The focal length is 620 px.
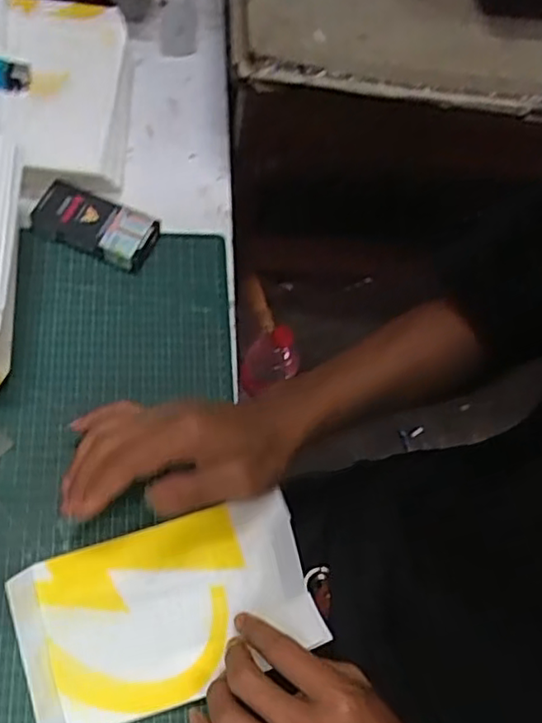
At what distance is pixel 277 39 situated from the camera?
1.767 ft

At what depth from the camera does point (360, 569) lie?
0.493m

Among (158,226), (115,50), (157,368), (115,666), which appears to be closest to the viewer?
(115,666)

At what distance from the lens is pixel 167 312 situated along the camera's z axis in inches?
19.99

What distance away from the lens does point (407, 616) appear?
0.465 meters

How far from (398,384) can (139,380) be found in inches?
7.47

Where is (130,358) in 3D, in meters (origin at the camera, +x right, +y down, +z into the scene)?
(-0.111, 0.002, 0.480)

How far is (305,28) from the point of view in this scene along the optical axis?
0.557 m

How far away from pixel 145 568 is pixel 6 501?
0.367 feet

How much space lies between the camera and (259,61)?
52.8cm

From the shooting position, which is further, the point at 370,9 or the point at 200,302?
the point at 370,9

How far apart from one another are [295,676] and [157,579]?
4.41 inches

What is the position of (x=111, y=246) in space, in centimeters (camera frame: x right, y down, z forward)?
(-13.1, -8.6, 51.2)

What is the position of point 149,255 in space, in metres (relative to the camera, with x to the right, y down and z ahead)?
(-0.103, -0.080, 0.525)

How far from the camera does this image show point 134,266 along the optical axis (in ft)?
1.683

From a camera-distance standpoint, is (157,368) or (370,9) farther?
(370,9)

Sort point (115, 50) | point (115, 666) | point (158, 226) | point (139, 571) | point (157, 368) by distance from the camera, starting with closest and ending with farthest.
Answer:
point (115, 666) → point (139, 571) → point (157, 368) → point (158, 226) → point (115, 50)

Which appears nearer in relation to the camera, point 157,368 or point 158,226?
point 157,368

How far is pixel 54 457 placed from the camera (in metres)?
0.424

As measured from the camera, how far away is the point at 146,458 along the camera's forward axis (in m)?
0.350

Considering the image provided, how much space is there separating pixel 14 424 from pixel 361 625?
1.002 ft

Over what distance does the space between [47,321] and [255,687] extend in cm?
32.0

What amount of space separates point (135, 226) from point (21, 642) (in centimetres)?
33.6
